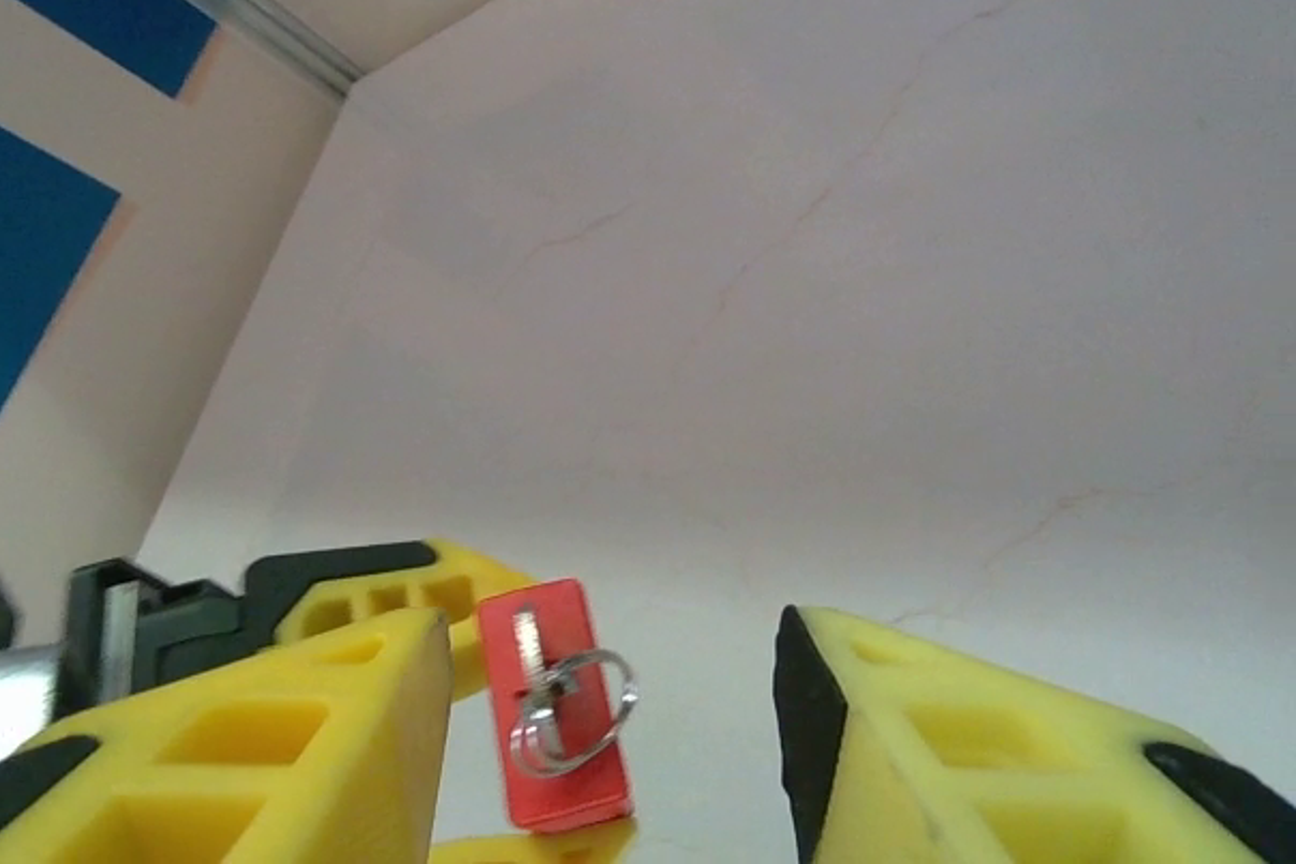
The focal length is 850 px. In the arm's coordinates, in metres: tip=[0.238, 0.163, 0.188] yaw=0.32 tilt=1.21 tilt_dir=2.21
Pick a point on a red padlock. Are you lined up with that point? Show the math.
Red padlock: pixel (558, 725)
Where the gripper would land if lowered vertically: (1083, 820)
Offset right in the picture ≈ -0.044 m
Offset up in the picture ≈ 0.004 m
Picture right, in the arm's axes = (cos(yaw), sin(yaw)) = (cos(0.32), sin(0.32)) = (0.949, 0.315)
Picture up, in the arm's axes = (-sin(yaw), cos(yaw)) = (-0.315, 0.949)
Move = offset right × picture right + offset up × picture up = -0.044 × (0.949, 0.315) + 0.004 × (-0.315, 0.949) = (-0.043, -0.010) m
Goal = tip + move = (0.238, 0.163) + (-0.043, -0.010) = (0.195, 0.153) m
Length of the move = √((-0.043)² + (-0.010)²) = 0.044 m
Lined up (within 0.02 m)? 0.044 ≥ 0.02, so no
